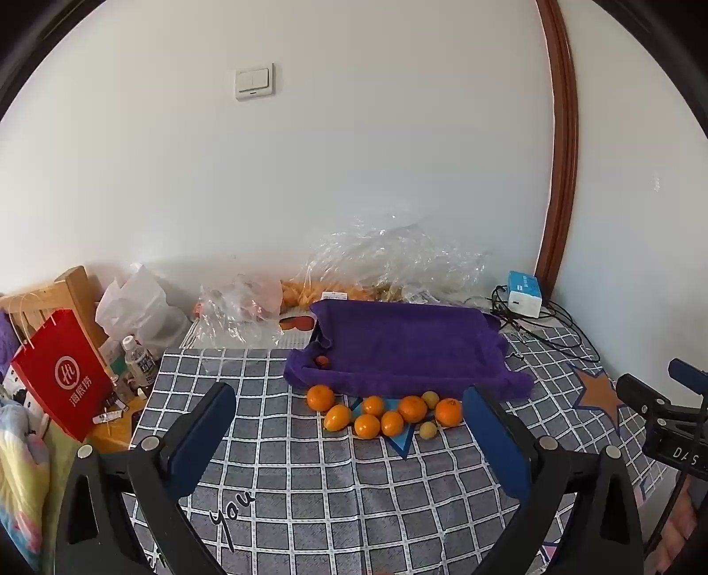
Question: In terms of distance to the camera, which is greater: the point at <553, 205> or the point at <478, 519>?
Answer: the point at <553, 205>

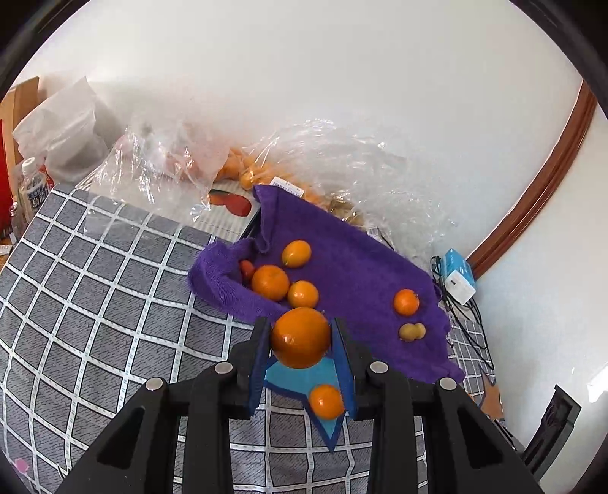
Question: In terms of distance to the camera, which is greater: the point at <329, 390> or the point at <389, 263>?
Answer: the point at <389, 263>

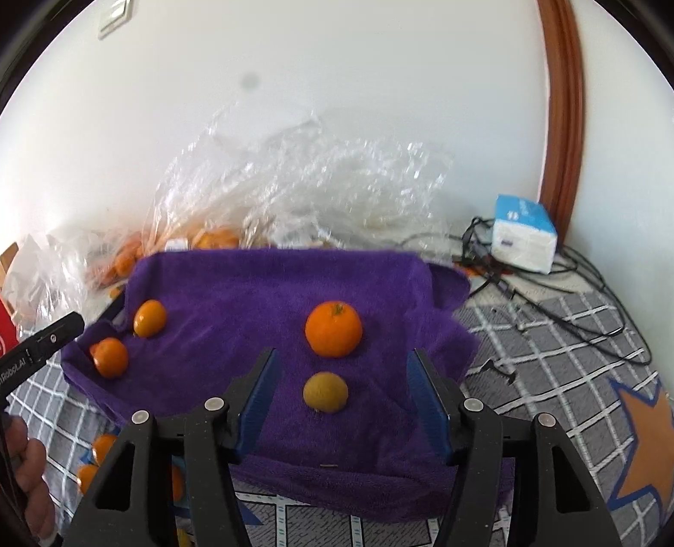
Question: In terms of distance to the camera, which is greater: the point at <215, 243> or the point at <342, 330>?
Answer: the point at <215, 243>

